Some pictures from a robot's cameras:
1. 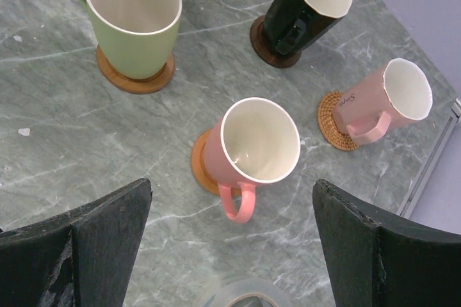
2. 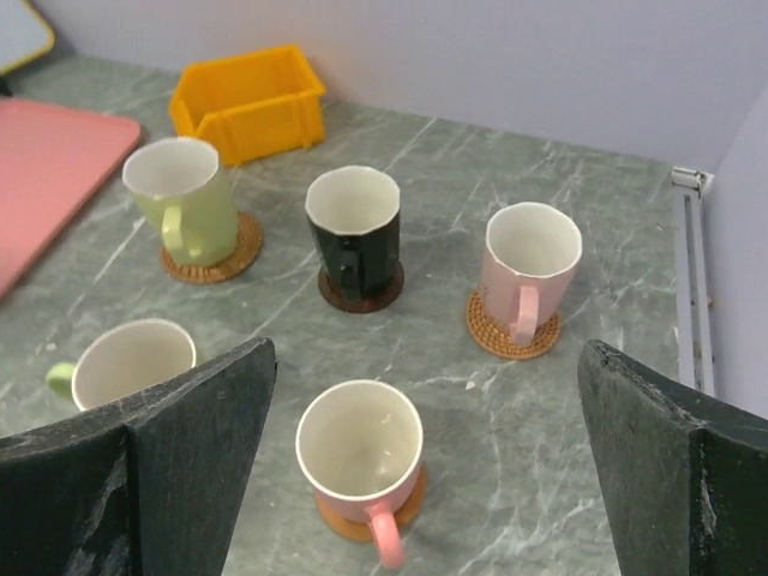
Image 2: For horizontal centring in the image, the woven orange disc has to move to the right.
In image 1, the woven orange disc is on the right.
